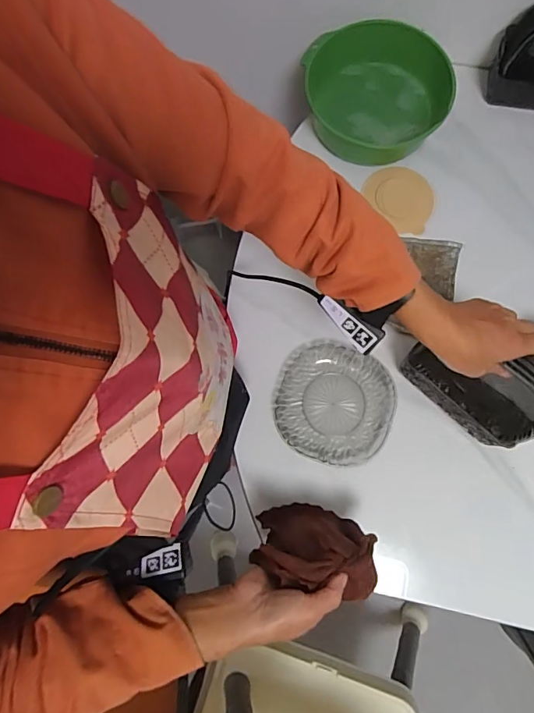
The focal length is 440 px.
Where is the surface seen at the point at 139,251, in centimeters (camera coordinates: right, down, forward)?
(-7.3, -6.0, 25.3)

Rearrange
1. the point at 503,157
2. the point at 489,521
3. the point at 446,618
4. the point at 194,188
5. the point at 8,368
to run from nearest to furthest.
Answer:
the point at 8,368 → the point at 194,188 → the point at 489,521 → the point at 503,157 → the point at 446,618

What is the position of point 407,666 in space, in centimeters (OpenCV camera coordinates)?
(34.3, 75.4, 110.0)

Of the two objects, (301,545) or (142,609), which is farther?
(301,545)

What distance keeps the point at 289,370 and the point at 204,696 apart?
0.704m

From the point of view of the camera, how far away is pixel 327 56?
0.657 meters

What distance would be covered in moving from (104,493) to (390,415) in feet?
1.300

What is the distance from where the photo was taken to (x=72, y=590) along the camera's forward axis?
15.32 inches

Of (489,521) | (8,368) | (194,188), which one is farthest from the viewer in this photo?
(489,521)

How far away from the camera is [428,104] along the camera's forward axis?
650 millimetres

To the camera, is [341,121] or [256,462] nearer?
[256,462]

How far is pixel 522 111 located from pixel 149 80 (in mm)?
649

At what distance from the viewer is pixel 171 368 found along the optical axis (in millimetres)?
264

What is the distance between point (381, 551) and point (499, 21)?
725 millimetres

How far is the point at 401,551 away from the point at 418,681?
1.234m

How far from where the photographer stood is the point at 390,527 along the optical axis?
56.4cm

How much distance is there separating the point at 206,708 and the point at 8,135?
0.994 metres

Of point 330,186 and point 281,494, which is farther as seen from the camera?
point 281,494

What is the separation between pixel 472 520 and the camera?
1.832ft

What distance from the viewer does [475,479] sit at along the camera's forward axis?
0.565 meters

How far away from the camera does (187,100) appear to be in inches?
10.84

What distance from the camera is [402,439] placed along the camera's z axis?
575mm

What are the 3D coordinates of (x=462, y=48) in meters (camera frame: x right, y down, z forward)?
(0.295, -0.464, 0.642)
